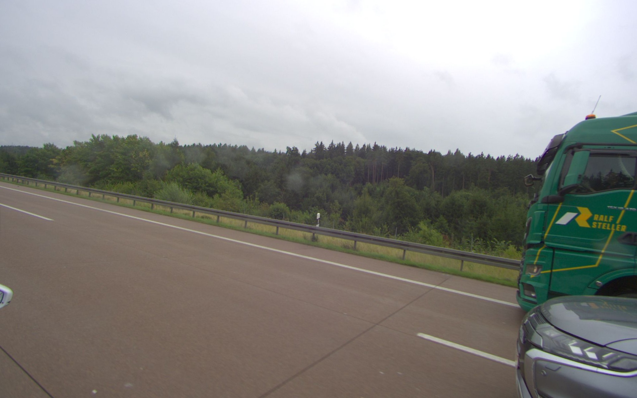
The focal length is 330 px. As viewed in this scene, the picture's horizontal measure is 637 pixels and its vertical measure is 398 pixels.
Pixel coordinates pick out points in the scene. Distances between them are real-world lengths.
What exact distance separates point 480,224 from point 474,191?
1000 centimetres

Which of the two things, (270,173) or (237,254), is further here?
(270,173)

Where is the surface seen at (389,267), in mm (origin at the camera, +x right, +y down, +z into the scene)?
(2145, 1783, 10184)

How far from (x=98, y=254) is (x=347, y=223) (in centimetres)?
2256

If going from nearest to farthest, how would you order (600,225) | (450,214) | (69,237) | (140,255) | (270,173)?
(600,225) → (140,255) → (69,237) → (270,173) → (450,214)

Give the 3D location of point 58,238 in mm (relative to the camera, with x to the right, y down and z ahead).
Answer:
(-6187, 706, 7738)

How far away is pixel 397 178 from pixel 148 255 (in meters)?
69.1

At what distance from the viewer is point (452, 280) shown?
30.8ft

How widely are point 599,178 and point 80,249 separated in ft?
31.6

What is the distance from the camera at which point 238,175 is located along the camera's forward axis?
226ft

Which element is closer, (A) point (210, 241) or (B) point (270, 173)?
(A) point (210, 241)

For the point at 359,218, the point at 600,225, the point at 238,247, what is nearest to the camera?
the point at 600,225

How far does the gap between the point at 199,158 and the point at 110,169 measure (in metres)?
19.4

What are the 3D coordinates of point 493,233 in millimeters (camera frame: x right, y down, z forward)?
(31274, 4431, 59148)

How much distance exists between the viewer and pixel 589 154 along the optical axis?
520 centimetres

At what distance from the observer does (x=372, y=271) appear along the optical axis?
30.1 feet

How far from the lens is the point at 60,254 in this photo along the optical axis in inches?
243

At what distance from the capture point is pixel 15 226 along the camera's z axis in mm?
8442

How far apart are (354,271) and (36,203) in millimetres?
15851

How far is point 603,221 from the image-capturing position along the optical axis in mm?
4961

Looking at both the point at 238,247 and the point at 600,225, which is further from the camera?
the point at 238,247

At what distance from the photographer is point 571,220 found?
5758 mm

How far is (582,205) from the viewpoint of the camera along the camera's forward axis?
17.2 feet
